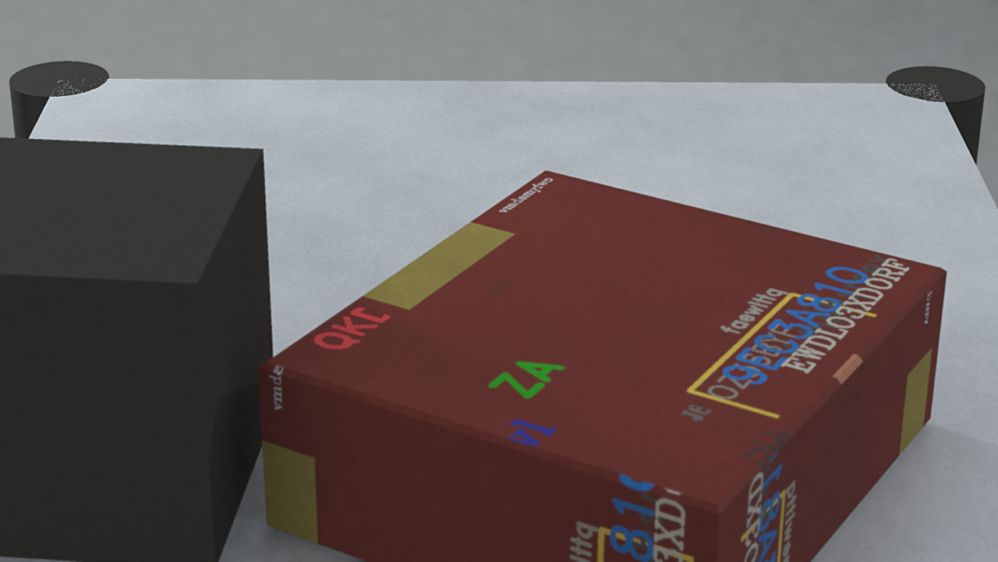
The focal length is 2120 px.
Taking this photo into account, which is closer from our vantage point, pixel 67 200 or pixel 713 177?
pixel 67 200

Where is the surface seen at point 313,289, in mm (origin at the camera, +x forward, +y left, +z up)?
(379, 33, -2)

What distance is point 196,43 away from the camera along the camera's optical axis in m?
3.53

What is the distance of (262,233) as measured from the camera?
32.3cm

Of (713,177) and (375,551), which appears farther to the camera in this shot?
(713,177)

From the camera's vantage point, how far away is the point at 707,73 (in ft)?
11.21

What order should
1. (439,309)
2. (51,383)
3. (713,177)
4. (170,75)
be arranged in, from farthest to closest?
1. (170,75)
2. (713,177)
3. (439,309)
4. (51,383)

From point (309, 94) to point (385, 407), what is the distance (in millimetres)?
185

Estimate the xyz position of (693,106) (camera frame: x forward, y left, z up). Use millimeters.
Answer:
(458, -42, 38)

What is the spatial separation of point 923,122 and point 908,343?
14.2 cm

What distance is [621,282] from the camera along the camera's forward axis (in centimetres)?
32.1

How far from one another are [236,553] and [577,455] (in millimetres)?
58

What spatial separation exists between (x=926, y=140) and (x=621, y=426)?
18.2 centimetres

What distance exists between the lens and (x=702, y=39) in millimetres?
3560

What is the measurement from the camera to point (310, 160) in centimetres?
43.1

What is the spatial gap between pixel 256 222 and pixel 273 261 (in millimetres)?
71

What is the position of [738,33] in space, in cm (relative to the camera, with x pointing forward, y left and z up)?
(358.8, -40.5, 41.8)

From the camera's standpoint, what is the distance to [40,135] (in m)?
0.44

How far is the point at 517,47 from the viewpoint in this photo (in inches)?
138.63

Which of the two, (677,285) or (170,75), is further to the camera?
(170,75)

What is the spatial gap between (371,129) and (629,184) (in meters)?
0.06

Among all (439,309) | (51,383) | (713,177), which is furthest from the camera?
(713,177)

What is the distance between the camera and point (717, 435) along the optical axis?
11.07 inches
